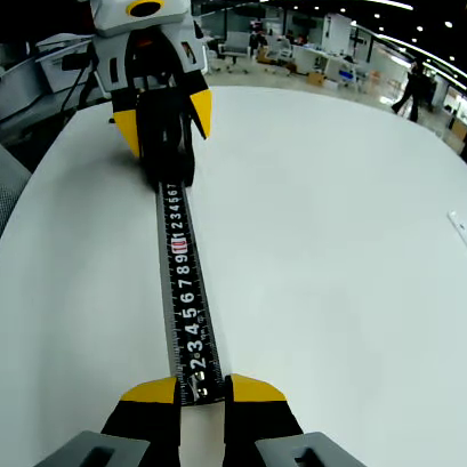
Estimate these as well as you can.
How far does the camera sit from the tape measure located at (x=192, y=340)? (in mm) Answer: 128 mm.
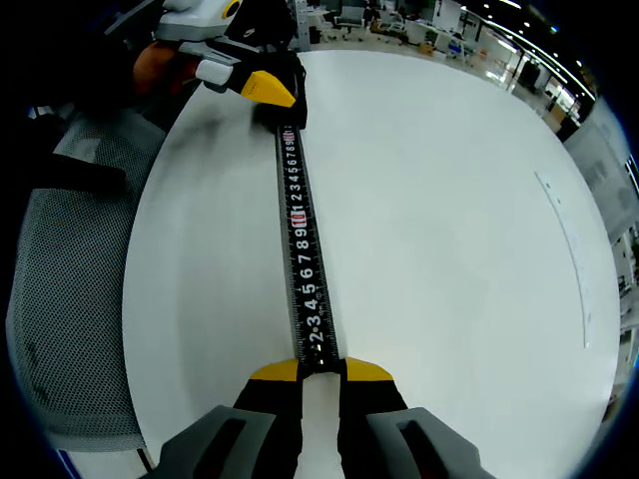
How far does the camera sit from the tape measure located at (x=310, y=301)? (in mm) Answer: 120 mm.
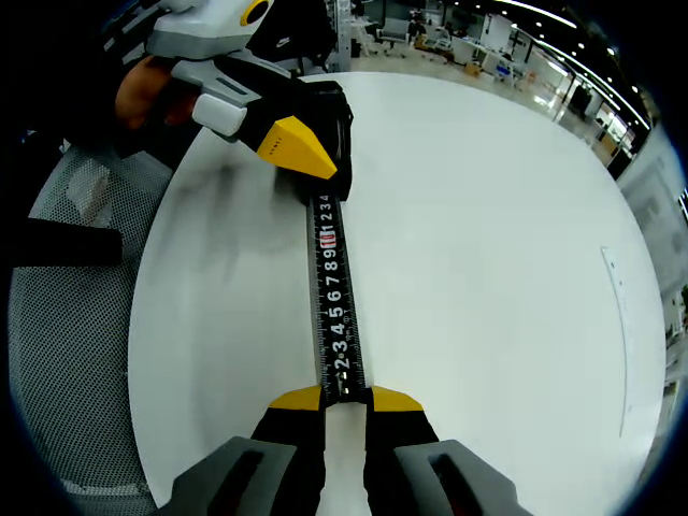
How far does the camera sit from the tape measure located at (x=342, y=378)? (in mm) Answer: 108 mm.
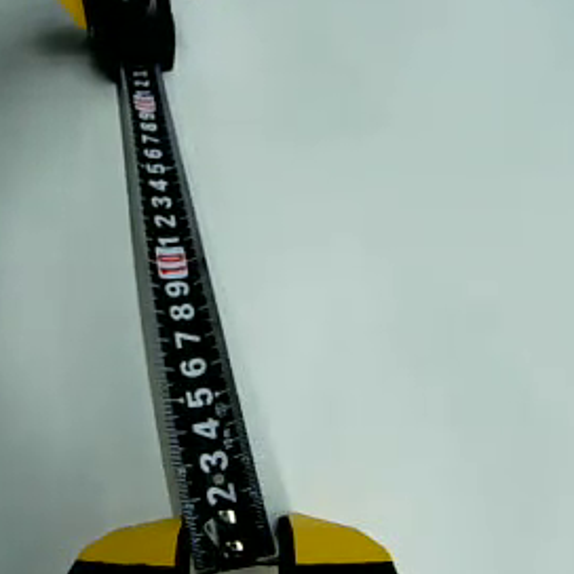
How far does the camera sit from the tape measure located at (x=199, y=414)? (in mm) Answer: 132 mm.
